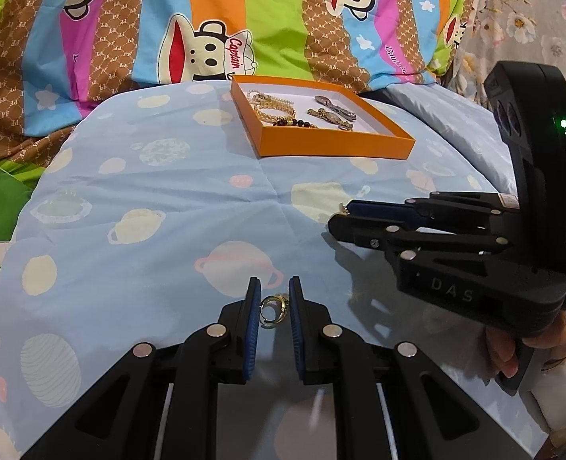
- how far away is the spot at pixel (358, 25) from the camera in this shot
I need it in mm.
= 504
- Can you estimate how far the spot at pixel (450, 206) is from the spot at pixel (358, 25), in mm?
= 698
- Seen from the camera, which is farther off, the spot at pixel (352, 404) or the spot at pixel (70, 303)?
= spot at pixel (70, 303)
- For this image, determine the depth of the spot at pixel (306, 257). I need it in mm.
= 162
- Less than 61 mm between the lens and the spot at pixel (191, 293)?
= No.
- Report the depth value at the spot at pixel (450, 206). I need it in mm.
= 132
- In three-dimensional space, how far apart are the spot at pixel (352, 404) and the spot at pixel (70, 303), in mm?
= 157
- Has the spot at pixel (268, 140) got more than 100 mm of space between it and the camera?
= Yes.
